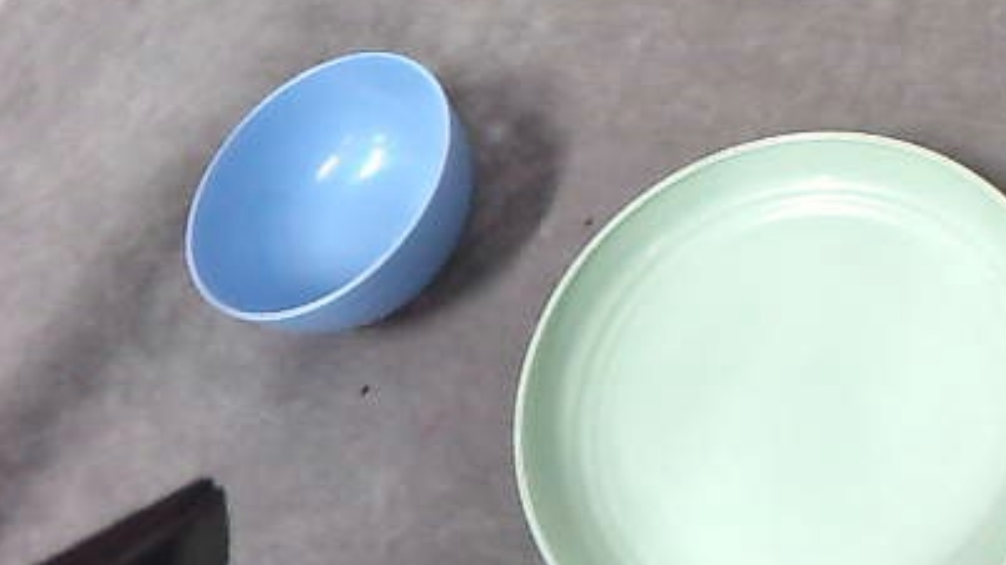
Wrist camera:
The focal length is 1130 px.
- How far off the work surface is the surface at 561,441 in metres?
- 0.015 metres
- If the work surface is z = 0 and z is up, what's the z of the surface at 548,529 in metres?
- 0.021 metres
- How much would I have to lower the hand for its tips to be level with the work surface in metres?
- 0.255 metres
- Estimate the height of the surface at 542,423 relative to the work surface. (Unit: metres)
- 0.021 metres
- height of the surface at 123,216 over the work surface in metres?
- 0.000 metres
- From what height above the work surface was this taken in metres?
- 0.366 metres
